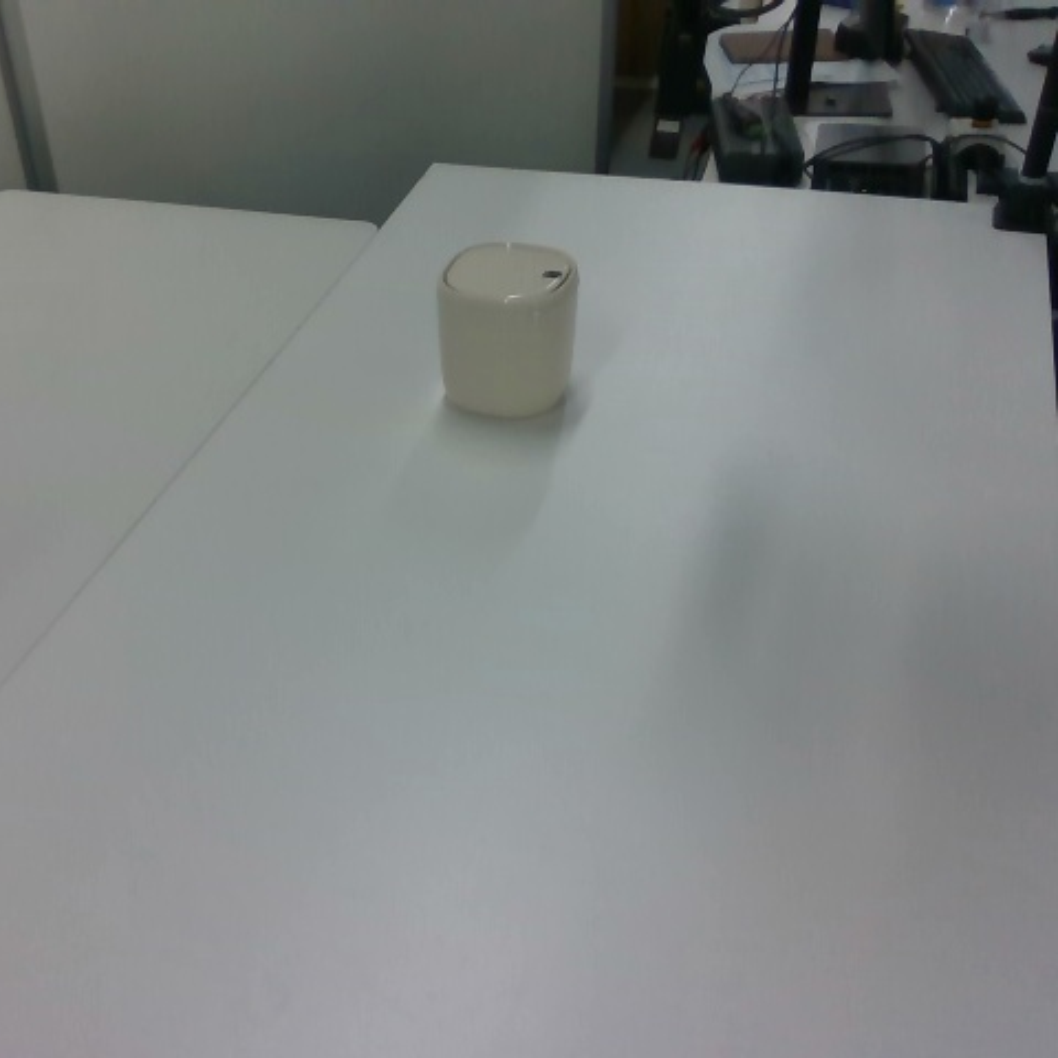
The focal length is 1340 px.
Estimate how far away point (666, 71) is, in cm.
98.1
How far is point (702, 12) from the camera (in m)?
0.980
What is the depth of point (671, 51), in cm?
97.2
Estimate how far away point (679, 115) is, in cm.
99.8
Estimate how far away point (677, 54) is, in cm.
97.2
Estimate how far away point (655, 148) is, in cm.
103.8
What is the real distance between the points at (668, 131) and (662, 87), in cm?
4.6
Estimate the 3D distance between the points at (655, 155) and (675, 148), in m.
0.016
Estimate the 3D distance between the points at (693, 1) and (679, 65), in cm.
4.6
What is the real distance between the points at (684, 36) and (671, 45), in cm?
1.4
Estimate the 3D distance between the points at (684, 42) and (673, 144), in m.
0.085
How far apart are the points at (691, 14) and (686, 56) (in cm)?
3.6
